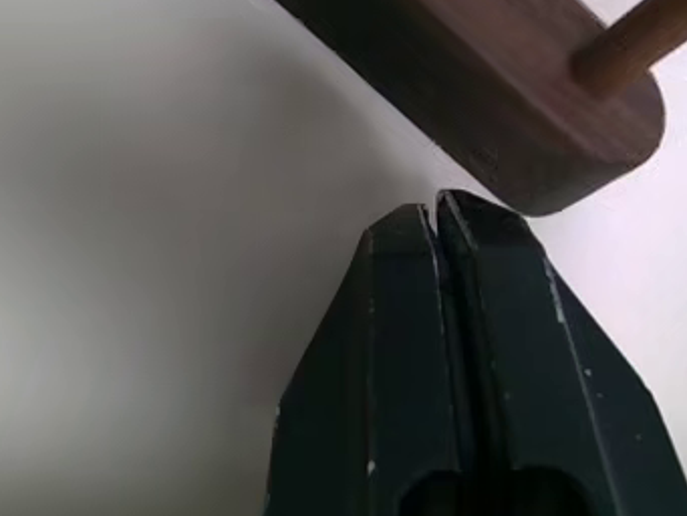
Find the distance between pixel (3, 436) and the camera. About 84 millimetres from the camera.
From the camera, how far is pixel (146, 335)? 93 millimetres from the camera.
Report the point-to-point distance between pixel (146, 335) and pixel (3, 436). About 18 millimetres.
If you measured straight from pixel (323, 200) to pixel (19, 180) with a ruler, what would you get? Somewhere around 38 millimetres.
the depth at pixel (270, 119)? Depth: 108 millimetres.
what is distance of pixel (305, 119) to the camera I'd estimate 110 millimetres.
